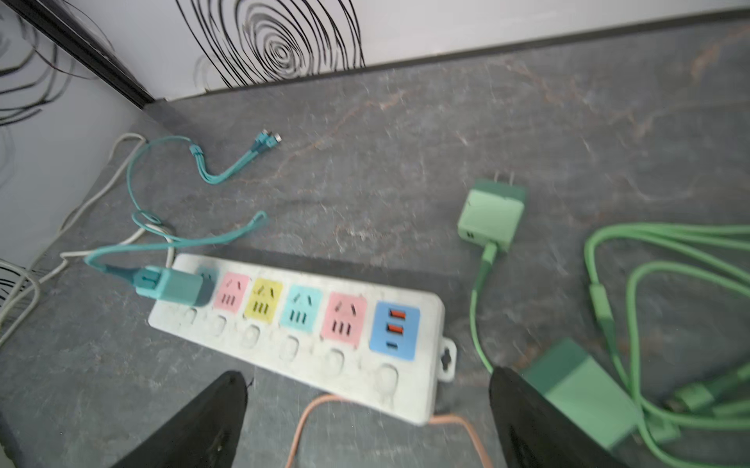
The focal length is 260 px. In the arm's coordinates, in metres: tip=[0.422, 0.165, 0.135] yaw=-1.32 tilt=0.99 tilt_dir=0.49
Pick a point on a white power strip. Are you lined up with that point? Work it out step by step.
White power strip: pixel (352, 337)
Spot straight below the gripper: (416, 382)
Gap right in the image ~ -0.046 m
Gap up in the image ~ 0.028 m
Image right, in the arm's axes = (cos(yaw), sin(yaw)) = (cos(-1.32), sin(-1.32)) = (0.248, -0.969)
Image up, in the arm's axes = (-sin(yaw), cos(yaw)) = (0.969, 0.248)
Move = gap right * image right + gap up * image up = -0.046 * (0.248, -0.969) + 0.028 * (0.969, 0.248) = (0.016, 0.052) m
Goal = tip + move = (0.422, 0.165) + (0.016, 0.052) = (0.438, 0.217) m
Distance to move = sqrt(0.016**2 + 0.052**2) = 0.054 m
Lined up (within 0.02 m)? 0.054 >= 0.02, so no
